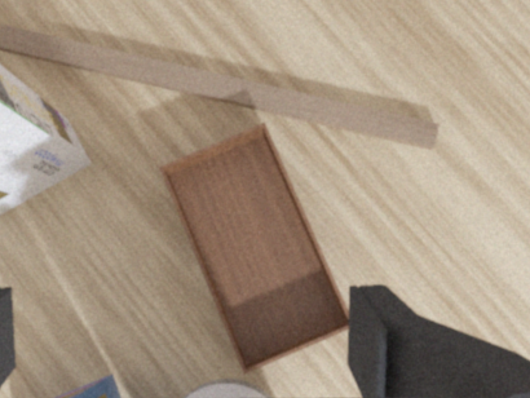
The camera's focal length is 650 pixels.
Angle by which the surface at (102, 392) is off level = 90 degrees
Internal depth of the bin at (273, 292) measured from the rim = 0.02 m
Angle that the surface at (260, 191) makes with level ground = 0 degrees
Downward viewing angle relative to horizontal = 83 degrees
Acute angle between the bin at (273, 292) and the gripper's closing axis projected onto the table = 67 degrees
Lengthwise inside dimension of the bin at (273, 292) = 0.09 m
